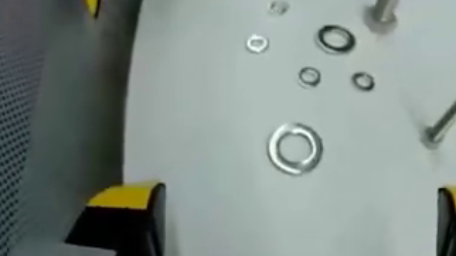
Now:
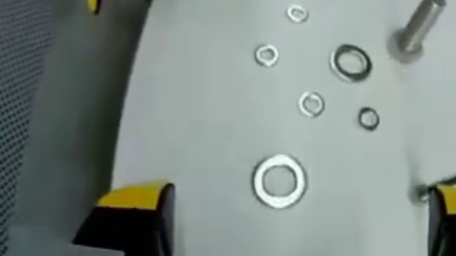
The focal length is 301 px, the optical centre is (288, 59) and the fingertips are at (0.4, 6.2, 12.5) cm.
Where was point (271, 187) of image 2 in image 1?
[286, 154]
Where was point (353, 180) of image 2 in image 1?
[363, 135]
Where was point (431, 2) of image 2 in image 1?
out of view
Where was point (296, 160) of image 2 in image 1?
[306, 126]
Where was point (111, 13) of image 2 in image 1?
[102, 29]
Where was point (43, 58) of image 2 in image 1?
[41, 65]
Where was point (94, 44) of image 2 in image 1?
[90, 56]
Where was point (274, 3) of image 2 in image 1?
[255, 1]
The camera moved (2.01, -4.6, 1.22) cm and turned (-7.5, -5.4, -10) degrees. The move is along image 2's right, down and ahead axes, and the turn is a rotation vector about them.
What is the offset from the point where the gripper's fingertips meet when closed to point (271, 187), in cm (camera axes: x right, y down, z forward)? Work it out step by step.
In image 1: (286, 154)
Lens distortion: too large to triangulate
Depth ≈ 18.4 cm
Right of the camera ≈ -1.2 cm
Down from the camera ≈ 8.4 cm
Offset = (right, down, depth) - fingertips = (-1.2, 8.4, 18.4) - (0.4, 6.2, 12.5) = (-1.6, 2.2, 5.9) cm
Between the fingers? no
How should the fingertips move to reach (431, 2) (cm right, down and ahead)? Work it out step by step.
In image 1: out of view, so can't triangulate
Depth ≈ 20.6 cm
Right of the camera ≈ 10.7 cm
Down from the camera ≈ -4.3 cm
Offset = (right, down, depth) - fingertips = (10.7, -4.3, 20.6) - (0.4, 6.2, 12.5) = (10.3, -10.5, 8.1) cm
Between the fingers? no
